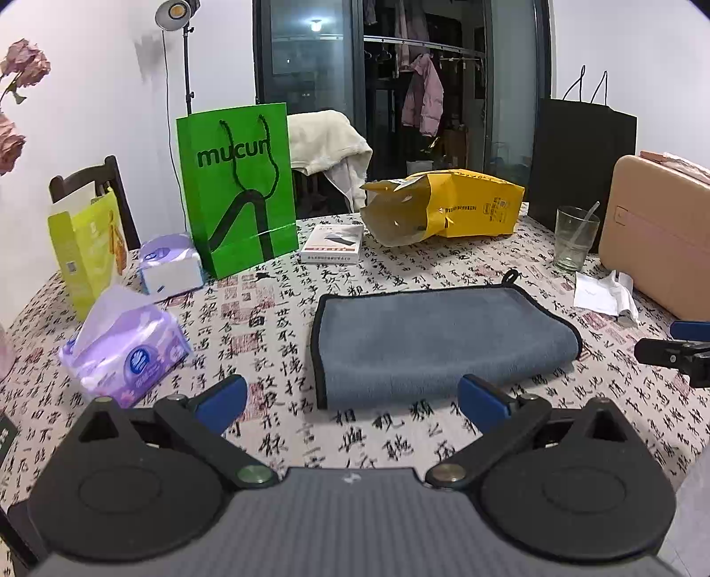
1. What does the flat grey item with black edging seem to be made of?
Soft fabric
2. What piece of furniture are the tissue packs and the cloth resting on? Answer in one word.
Table
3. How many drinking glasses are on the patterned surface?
One glass
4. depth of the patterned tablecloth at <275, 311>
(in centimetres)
That's 42.8 centimetres.
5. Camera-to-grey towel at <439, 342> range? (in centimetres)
34.0 centimetres from the camera.
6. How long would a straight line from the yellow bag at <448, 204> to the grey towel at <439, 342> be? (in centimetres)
Roughly 24.3 centimetres.
